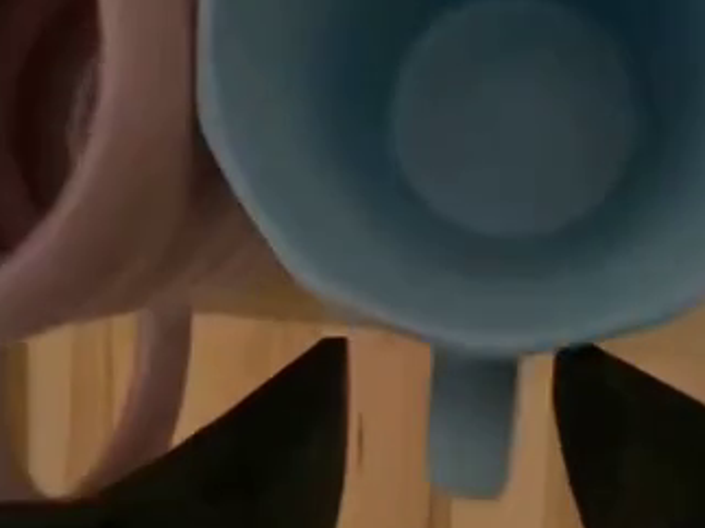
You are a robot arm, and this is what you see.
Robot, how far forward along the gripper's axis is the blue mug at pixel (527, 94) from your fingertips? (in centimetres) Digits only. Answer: 4.8
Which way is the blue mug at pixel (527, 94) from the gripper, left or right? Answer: right
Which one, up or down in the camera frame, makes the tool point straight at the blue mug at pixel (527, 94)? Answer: up
